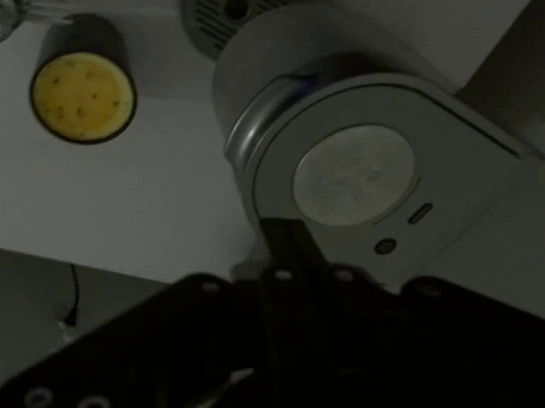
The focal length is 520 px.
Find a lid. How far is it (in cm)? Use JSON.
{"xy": [352, 172], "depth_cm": 26.0}
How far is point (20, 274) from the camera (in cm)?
119.2
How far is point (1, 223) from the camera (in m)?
0.654
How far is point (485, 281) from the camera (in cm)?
35.4
